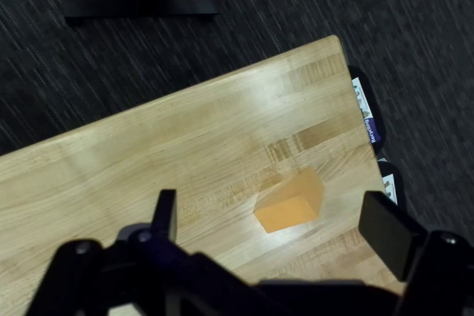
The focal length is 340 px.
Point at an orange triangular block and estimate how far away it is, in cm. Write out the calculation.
Location: (288, 208)
Opposite edges: (262, 224), (323, 185)
Size in the image = √((323 − 262)² + (224 − 185)²) = 72 px
Real size ≈ 9.9 cm
Depth = focal length × real size ÷ size in the image = 340 × 9.9 ÷ 72 = 46.8 cm
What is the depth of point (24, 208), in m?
0.384
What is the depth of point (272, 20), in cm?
145.4
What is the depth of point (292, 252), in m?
0.474
